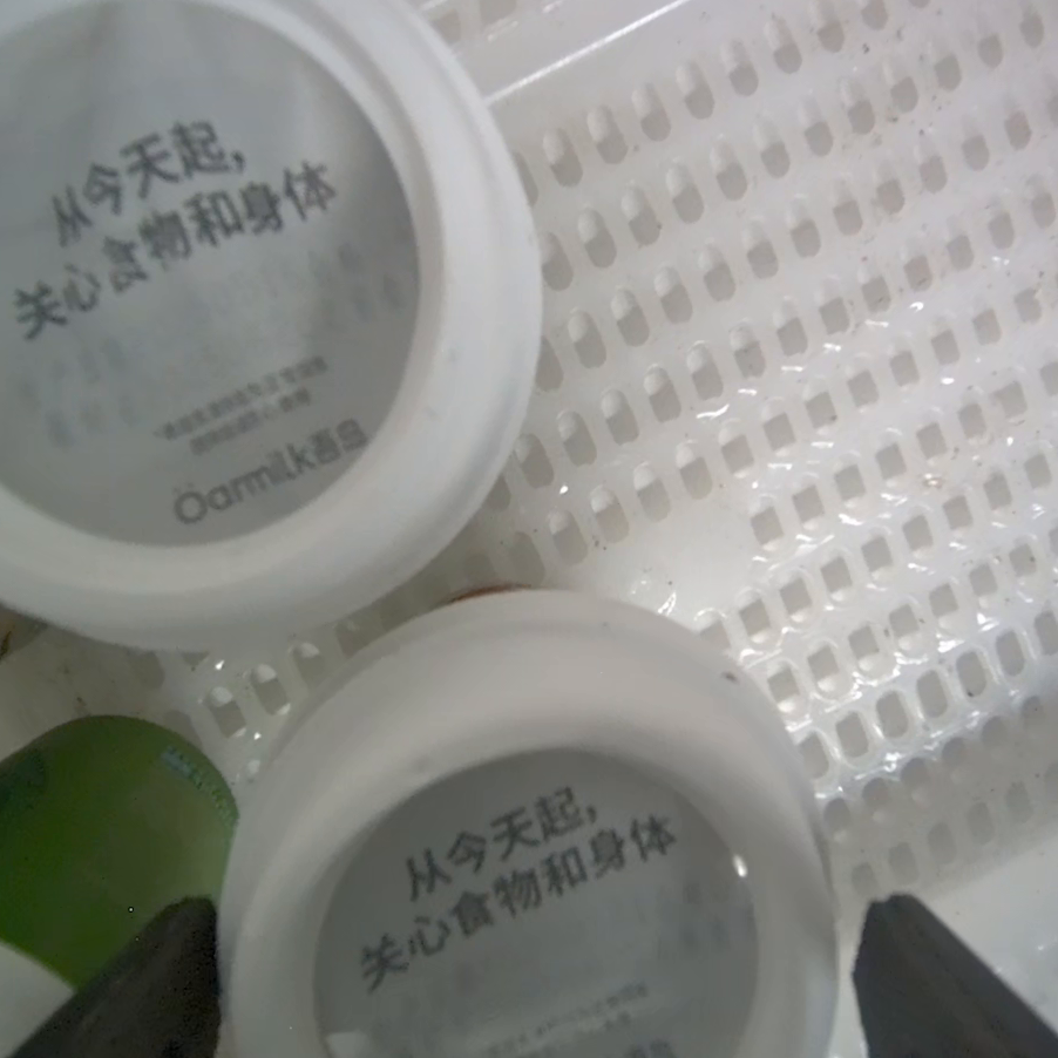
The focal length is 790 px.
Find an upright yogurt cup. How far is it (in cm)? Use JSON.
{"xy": [533, 1014], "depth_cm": 9.1}
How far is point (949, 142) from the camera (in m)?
0.161
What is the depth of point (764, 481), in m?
0.164
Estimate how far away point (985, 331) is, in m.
0.166
